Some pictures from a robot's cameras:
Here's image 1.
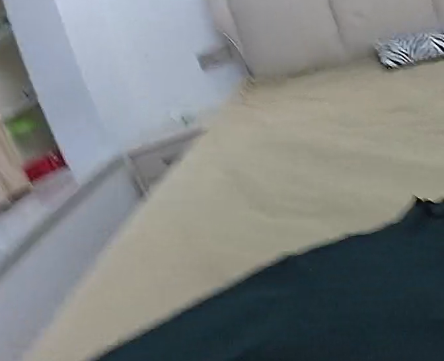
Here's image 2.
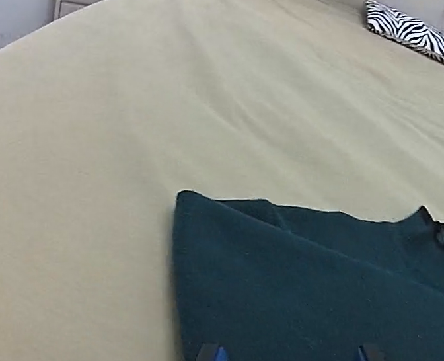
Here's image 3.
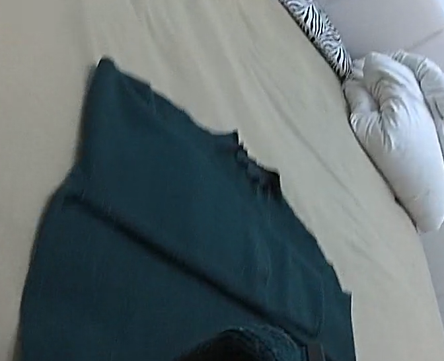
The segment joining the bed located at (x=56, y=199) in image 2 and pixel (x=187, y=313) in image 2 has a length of 106 mm.
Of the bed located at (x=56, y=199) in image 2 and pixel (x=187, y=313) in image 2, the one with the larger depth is the bed located at (x=56, y=199) in image 2.
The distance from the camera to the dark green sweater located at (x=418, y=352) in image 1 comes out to 249 mm.
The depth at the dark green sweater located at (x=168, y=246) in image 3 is 313 mm.
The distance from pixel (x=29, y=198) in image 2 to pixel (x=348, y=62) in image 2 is 646 mm.
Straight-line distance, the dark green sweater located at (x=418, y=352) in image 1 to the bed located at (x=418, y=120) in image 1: 631 mm.
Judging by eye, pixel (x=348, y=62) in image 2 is 720 mm from the camera.
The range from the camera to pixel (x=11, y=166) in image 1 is 2640 mm.
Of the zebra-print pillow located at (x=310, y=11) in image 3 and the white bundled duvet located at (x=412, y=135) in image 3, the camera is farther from the zebra-print pillow.
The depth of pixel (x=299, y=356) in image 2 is 175 mm.
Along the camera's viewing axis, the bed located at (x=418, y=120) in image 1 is 766 mm out.
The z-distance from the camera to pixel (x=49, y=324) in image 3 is 203 mm.
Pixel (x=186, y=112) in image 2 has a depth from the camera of 358 mm.
